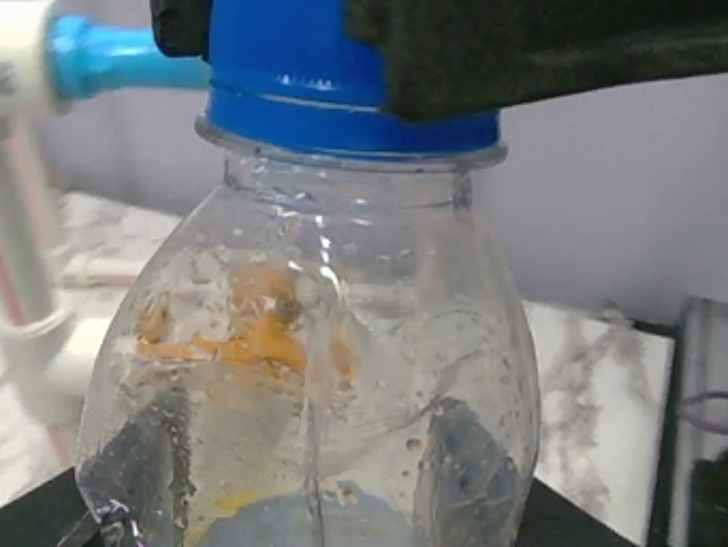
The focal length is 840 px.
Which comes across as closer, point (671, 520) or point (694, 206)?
point (671, 520)

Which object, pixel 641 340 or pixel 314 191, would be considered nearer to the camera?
pixel 314 191

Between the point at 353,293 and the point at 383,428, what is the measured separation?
13 millimetres

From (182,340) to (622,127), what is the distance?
73.5 centimetres

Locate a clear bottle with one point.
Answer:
(310,492)

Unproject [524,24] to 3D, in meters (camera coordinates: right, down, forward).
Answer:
(0.014, -0.021, 0.073)

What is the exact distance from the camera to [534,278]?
35.24 inches

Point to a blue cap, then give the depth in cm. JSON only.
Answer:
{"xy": [299, 35], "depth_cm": 7.4}

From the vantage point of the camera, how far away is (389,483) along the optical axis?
0.262ft

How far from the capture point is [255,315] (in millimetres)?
80

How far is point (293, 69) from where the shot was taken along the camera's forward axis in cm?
7.5

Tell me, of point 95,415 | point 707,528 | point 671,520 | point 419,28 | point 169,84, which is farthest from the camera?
point 671,520

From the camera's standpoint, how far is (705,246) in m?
0.809

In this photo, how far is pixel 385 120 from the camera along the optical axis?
0.075 metres

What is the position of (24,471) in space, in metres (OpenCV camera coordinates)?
(-0.283, 0.164, 0.681)

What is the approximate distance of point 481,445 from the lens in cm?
8.4

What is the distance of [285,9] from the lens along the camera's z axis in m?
0.074

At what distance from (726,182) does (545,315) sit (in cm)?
20.6
